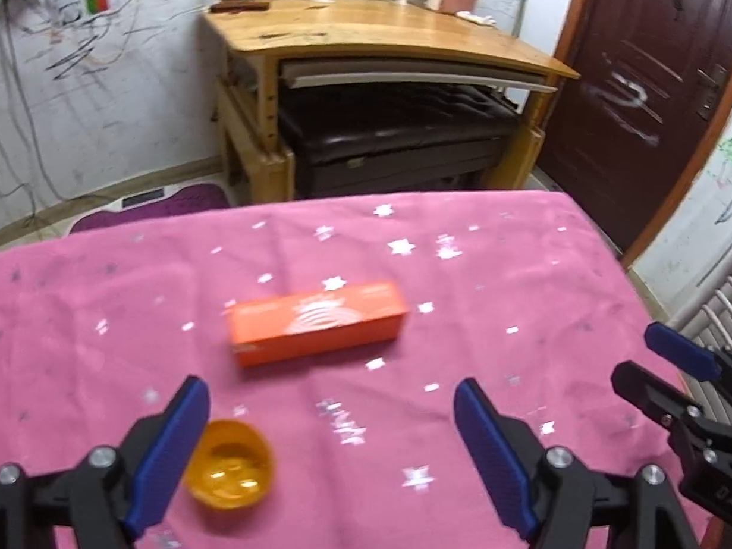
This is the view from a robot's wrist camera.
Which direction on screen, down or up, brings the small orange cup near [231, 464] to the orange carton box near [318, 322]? up
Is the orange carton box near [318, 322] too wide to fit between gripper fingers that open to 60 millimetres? nope
